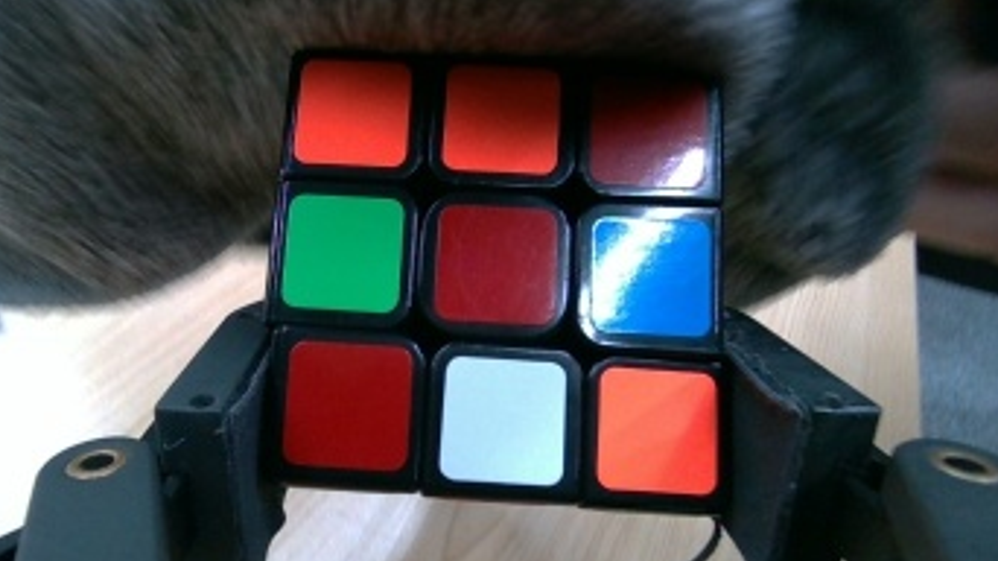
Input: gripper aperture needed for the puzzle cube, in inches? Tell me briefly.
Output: About 2.3 in, judging by the image.
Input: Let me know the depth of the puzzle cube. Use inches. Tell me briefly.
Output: 3.3 in from the camera.
